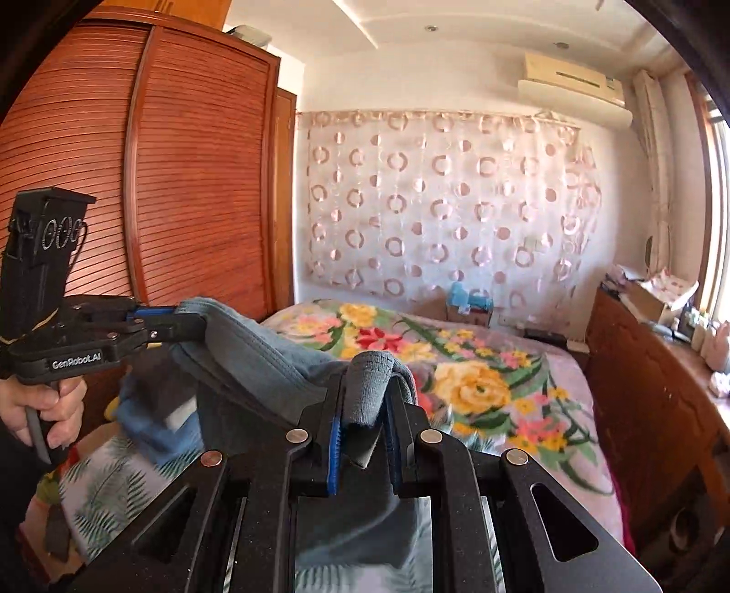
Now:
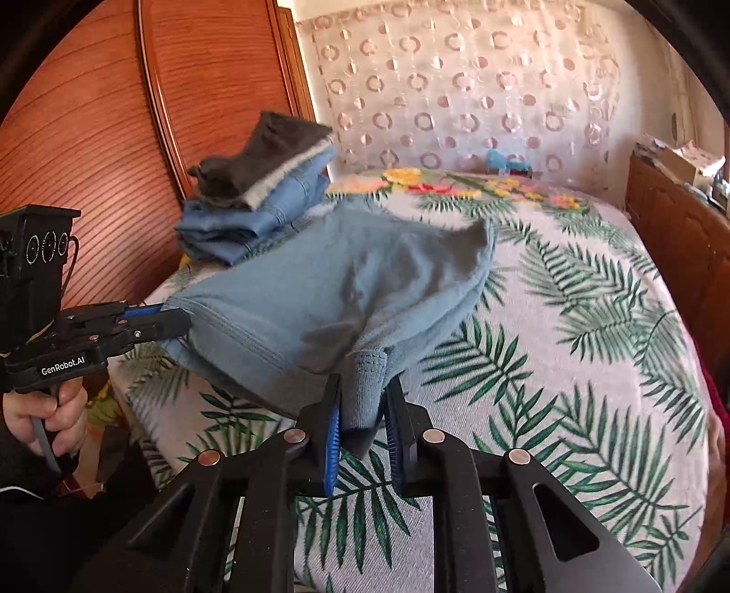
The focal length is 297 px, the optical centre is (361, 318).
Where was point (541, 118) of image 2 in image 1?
[512, 253]
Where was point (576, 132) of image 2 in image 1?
[545, 269]
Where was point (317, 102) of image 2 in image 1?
[298, 204]
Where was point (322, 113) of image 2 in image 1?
[300, 216]
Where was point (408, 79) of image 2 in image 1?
[388, 199]
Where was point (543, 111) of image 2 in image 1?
[515, 245]
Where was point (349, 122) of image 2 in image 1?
[322, 233]
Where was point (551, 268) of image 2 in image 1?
hidden
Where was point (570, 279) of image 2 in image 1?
hidden
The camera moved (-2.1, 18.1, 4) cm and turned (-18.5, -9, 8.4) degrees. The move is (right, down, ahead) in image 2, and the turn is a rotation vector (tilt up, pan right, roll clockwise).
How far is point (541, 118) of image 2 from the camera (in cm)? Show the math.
In image 1: (512, 253)
Lens distortion: too large to triangulate
Depth by eye ≈ 130.0 cm
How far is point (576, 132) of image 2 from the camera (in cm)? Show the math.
In image 1: (545, 269)
Lens distortion: too large to triangulate
Depth by eye ≈ 121.6 cm
